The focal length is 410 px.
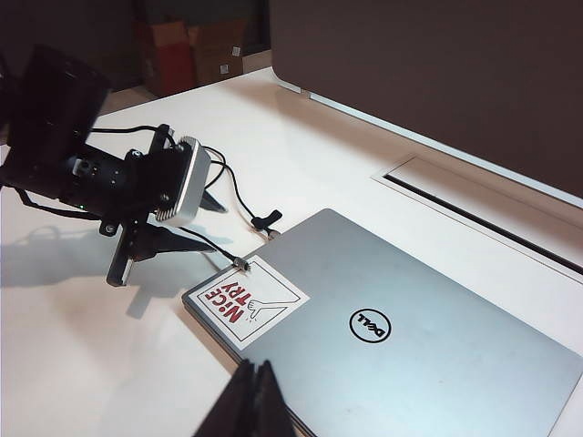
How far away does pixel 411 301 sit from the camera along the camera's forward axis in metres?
0.432

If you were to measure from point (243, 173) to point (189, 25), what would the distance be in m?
2.639

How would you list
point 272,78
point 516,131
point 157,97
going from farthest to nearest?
point 157,97, point 272,78, point 516,131

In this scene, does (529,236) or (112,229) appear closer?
(112,229)

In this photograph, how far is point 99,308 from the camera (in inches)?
17.42

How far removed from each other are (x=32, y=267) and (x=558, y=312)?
0.595 m

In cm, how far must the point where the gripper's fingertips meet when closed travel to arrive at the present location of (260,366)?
28.8

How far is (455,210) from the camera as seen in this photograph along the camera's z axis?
23.36 inches

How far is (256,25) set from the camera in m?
3.314

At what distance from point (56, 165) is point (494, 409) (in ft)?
1.365

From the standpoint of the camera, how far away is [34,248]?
0.515 m

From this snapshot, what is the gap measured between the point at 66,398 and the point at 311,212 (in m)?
0.355

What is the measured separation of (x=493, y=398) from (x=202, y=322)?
0.887 ft

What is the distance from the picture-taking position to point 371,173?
670mm

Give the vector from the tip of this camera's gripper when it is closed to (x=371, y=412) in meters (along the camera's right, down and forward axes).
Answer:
(0.070, 0.122, 0.243)

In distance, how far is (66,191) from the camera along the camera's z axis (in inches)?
14.13

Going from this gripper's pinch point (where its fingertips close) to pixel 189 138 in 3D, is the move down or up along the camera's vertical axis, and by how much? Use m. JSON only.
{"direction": "up", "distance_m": 0.102}

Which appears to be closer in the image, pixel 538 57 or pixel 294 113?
pixel 538 57

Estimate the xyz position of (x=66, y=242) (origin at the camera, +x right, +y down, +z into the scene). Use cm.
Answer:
(-29.0, 3.2, 52.4)

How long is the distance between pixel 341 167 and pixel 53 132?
440mm

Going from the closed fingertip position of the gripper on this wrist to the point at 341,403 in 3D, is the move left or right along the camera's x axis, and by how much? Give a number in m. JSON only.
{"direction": "right", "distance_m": 0.046}

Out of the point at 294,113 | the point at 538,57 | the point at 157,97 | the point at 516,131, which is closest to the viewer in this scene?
the point at 538,57

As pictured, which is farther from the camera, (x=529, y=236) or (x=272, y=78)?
(x=272, y=78)

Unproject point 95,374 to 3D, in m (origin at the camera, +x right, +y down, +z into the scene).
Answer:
(-0.184, 0.144, 0.381)

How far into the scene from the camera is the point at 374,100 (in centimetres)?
77.3

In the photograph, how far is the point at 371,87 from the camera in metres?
0.764

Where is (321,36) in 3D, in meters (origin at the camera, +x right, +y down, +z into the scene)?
(0.047, -0.345, 0.795)
